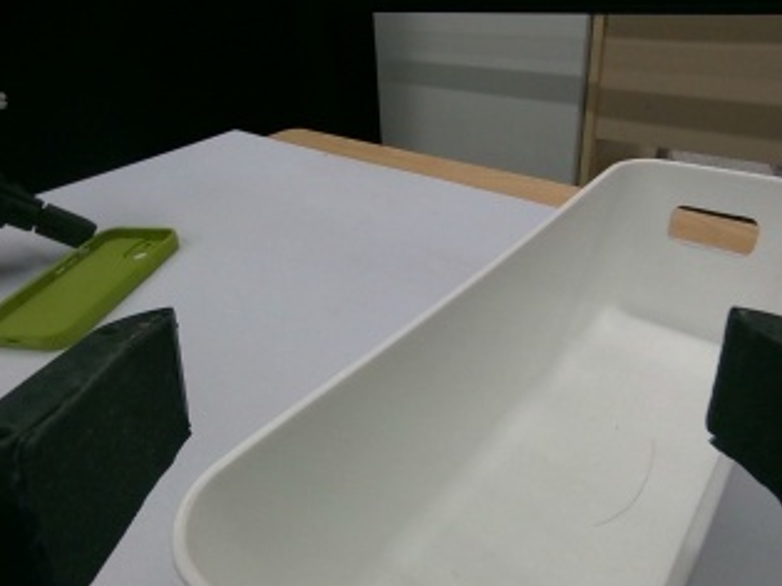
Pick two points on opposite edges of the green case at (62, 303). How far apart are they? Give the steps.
Actual size ≈ 15.5 cm
Edges: (2, 346), (169, 230)
Apparent size = √((169 - 2)² + (346 - 230)²) = 203 px
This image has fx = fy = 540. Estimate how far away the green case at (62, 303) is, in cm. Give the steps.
Distance = focal length · actual size / apparent size = 540 · 15.5 / 203 = 41.2 cm
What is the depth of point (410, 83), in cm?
171.5
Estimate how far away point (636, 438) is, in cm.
24.5
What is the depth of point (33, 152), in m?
1.081
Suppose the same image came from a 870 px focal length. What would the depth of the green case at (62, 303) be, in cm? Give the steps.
Distance = focal length · actual size / apparent size = 870 · 15.5 / 203 = 66.4 cm
